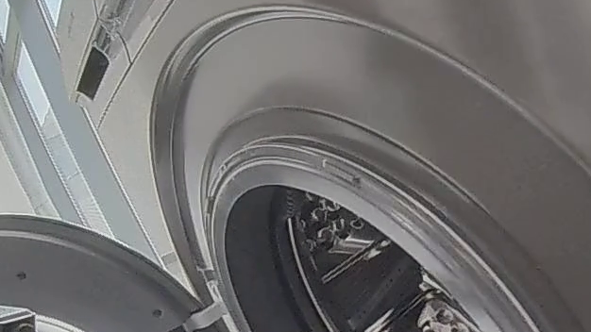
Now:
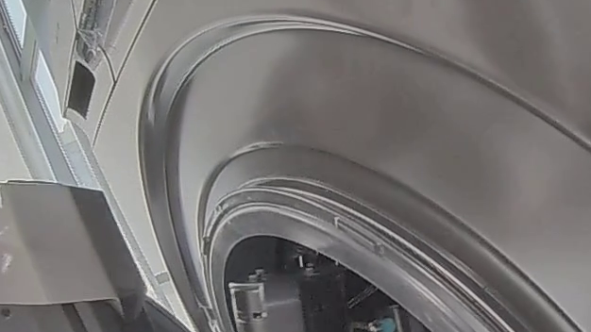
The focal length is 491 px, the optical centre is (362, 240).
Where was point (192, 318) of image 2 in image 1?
[189, 278]
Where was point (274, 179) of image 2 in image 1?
[273, 138]
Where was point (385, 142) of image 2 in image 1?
[361, 97]
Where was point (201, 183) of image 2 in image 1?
[206, 148]
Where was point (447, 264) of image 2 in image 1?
[407, 188]
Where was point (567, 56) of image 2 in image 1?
[472, 28]
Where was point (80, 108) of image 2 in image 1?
[89, 91]
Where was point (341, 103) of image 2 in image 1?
[328, 70]
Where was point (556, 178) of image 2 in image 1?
[473, 111]
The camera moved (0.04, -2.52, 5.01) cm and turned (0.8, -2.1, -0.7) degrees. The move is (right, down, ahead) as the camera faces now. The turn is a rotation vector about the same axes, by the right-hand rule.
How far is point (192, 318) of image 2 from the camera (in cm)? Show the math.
Match in image 1: (189, 278)
Lens distortion: too large to triangulate
Depth ≈ 41.2 cm
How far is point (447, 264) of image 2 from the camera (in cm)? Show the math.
Match in image 1: (407, 188)
Lens distortion: small
Without the rotation = (407, 188) rotated by (-0.8, 2.1, 0.7) degrees = (426, 195)
Disparity in y = 195 − 264 = -69 px
Pixels from centre = 195 − 240 = -45 px
Depth = (focal length × move down − pixels from centre × move ahead) / disparity = (491 × (-2.52) − (-45) × 5.01) / (-69) = (-1237.32 − (-225.45)) / (-69) = -1011.87 / (-69) = 14.7 cm
